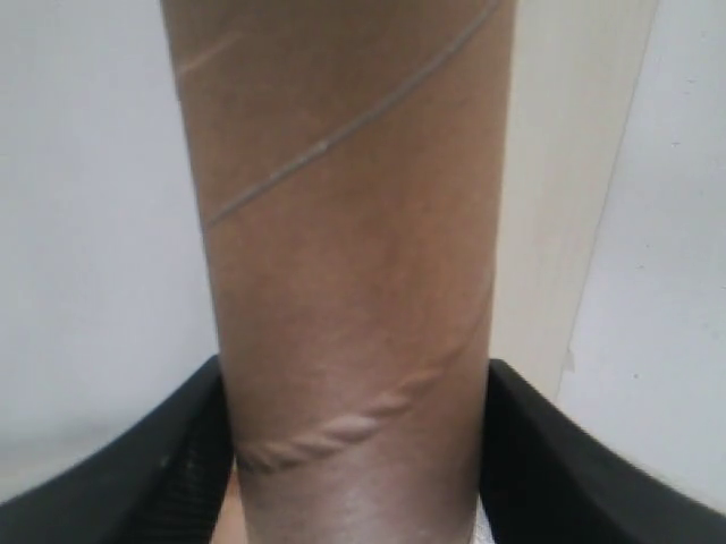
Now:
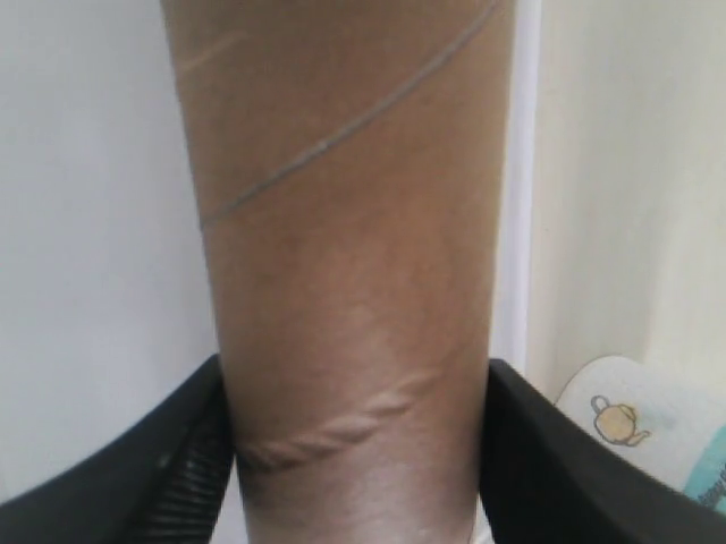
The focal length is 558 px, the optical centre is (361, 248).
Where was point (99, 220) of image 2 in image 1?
[44, 109]
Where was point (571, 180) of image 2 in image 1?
hidden
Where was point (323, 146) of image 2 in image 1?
moved
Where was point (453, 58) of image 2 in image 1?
moved
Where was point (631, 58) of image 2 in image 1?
hidden
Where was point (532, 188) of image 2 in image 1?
hidden
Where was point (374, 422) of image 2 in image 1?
moved
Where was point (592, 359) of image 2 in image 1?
hidden
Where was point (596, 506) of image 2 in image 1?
on the gripper
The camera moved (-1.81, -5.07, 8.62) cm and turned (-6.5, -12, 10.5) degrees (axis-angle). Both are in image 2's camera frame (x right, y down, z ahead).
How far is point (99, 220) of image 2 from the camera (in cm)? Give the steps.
In image 1: (44, 109)
Lens distortion: small
With the camera's turn undone = (44, 109) rotated by (6.5, 12, -10.5) degrees = (154, 103)
Shift in y = 103 − 220 = -117 px
Pixels from centre = 103 − 248 = -145 px
Depth = (focal length × move down − pixels from centre × move ahead) / shift = (558 × (-5.07) − (-145) × 8.62) / (-117) = (-2829.06 − (-1249.9)) / (-117) = -1579.16 / (-117) = 13.5 cm
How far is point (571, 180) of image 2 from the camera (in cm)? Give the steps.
In image 1: hidden, so can't triangulate
Estimated depth ≈ 23.1 cm
